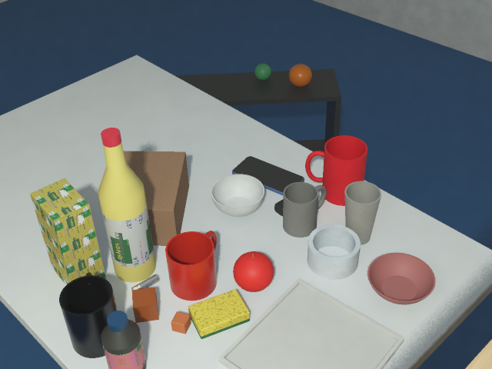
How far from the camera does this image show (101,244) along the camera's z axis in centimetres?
128.8

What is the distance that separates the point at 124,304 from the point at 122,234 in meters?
0.129

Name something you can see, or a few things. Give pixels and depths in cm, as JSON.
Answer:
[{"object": "bottle", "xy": [123, 343], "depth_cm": 99.4}]

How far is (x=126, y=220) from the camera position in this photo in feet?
3.657

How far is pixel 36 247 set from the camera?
1.284 m

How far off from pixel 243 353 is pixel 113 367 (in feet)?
0.675

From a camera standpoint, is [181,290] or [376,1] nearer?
[181,290]

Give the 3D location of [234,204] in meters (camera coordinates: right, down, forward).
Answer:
(-0.024, 0.041, 1.360)

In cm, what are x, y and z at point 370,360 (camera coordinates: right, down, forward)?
(19.8, 27.8, 106.5)

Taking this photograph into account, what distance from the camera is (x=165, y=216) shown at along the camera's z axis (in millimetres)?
1230

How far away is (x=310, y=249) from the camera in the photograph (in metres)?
1.198

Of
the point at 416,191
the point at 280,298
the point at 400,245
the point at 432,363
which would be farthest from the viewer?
the point at 416,191

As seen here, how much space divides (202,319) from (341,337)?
0.230m

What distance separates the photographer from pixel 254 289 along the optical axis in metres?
1.155

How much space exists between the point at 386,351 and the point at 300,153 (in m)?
0.546

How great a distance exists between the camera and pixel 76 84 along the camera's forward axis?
5.738 ft

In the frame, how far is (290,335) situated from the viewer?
110.6cm

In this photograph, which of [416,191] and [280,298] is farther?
[416,191]
